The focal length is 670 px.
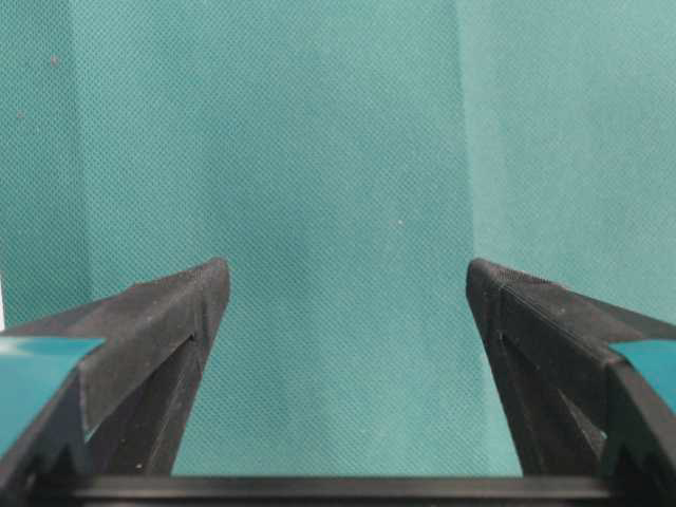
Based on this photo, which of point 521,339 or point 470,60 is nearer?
point 521,339

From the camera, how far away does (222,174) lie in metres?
0.217

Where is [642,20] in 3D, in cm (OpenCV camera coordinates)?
(10.6, -7.6, 22.3)

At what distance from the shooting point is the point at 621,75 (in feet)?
0.728

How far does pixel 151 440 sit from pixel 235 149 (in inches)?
4.46

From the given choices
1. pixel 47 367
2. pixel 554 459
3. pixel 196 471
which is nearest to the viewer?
pixel 47 367

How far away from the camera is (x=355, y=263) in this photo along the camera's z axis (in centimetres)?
21.7

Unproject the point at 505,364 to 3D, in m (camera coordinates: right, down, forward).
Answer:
(0.037, 0.024, 0.139)

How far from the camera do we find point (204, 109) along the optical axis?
218 millimetres

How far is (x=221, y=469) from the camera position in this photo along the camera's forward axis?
214 millimetres

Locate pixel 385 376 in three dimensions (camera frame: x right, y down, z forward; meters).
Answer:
(0.019, 0.041, 0.216)

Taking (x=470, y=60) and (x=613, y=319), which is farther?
(x=470, y=60)

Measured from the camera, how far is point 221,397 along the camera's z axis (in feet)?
0.702

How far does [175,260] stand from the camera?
0.706 ft

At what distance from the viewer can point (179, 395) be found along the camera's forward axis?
0.446 feet

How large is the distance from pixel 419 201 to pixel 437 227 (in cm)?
1.0

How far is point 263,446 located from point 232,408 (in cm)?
1.6

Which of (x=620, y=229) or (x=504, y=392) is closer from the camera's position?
(x=504, y=392)

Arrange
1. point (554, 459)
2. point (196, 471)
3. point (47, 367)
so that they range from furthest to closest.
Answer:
point (196, 471) → point (554, 459) → point (47, 367)

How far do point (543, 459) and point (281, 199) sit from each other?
12.2cm

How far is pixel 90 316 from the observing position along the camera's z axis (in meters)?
0.118

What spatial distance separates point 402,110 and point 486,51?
0.112ft
